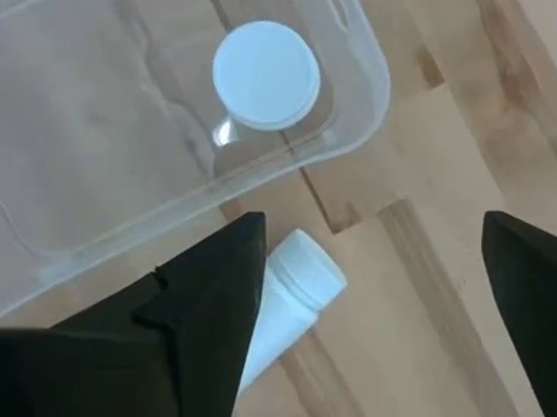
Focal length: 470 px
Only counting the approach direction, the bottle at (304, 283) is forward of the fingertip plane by 75 mm.
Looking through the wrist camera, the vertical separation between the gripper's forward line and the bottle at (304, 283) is 67 mm down.
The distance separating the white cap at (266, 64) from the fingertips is 81 mm.
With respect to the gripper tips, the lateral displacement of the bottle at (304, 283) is 27 mm to the left.
